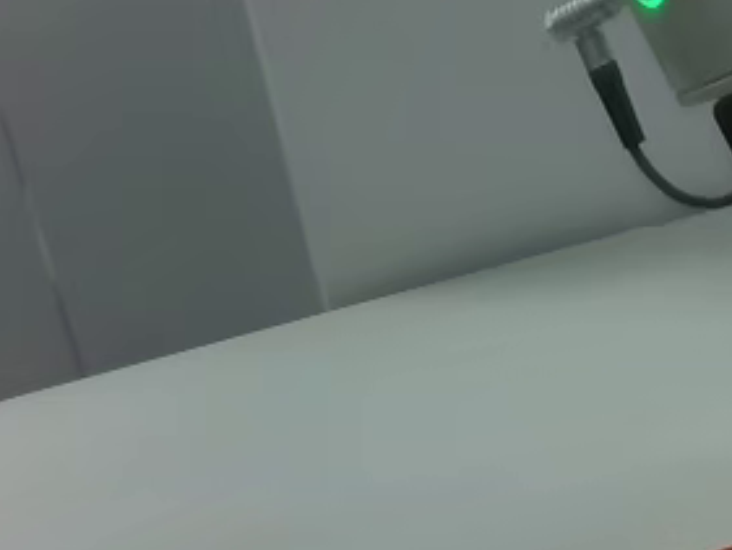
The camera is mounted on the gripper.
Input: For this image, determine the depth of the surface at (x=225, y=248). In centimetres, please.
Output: The surface at (x=225, y=248) sits about 120.5 cm away.
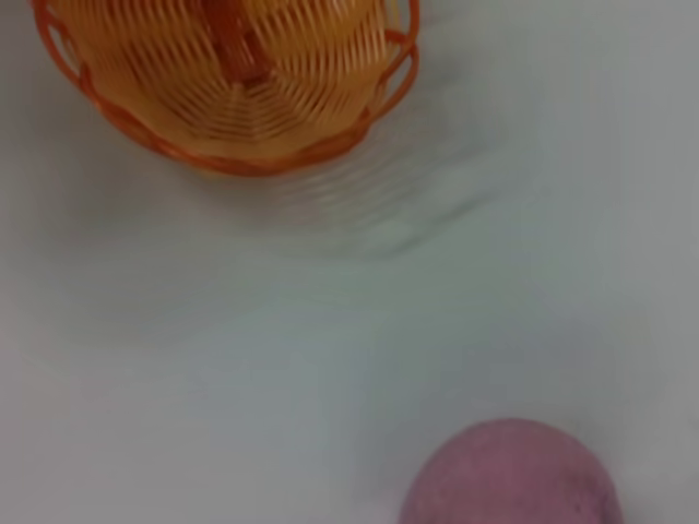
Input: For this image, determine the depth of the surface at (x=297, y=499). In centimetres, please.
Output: The surface at (x=297, y=499) sits about 20.2 cm away.
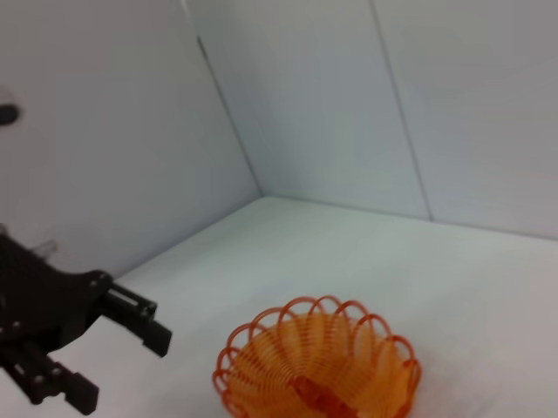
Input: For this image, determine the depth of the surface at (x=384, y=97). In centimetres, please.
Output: The surface at (x=384, y=97) sits about 54.7 cm away.
